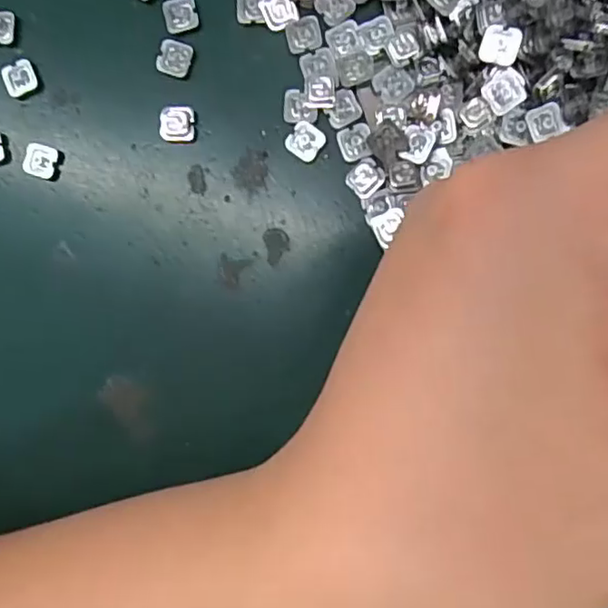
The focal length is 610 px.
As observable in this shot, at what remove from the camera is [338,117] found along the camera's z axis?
0.594 ft

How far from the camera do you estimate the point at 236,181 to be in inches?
7.35

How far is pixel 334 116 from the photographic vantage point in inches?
7.12

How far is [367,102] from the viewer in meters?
0.179

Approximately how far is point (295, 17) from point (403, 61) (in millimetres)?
35

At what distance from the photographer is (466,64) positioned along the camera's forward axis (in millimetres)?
173

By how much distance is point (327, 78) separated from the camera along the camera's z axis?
18.0 cm

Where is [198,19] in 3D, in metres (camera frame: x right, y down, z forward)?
(-0.032, -0.087, 0.185)

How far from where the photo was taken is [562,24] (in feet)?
0.550

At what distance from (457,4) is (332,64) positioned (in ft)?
0.128

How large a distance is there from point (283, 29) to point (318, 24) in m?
0.011

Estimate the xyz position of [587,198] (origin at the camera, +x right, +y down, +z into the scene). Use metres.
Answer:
(0.037, -0.014, 0.080)

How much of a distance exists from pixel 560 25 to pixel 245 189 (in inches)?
3.92

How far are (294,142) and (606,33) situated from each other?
0.091m

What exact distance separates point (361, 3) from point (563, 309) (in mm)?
134

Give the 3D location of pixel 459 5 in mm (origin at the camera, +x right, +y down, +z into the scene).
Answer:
(44, -85, 173)

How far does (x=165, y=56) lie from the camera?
0.604ft

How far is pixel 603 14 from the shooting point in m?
0.165
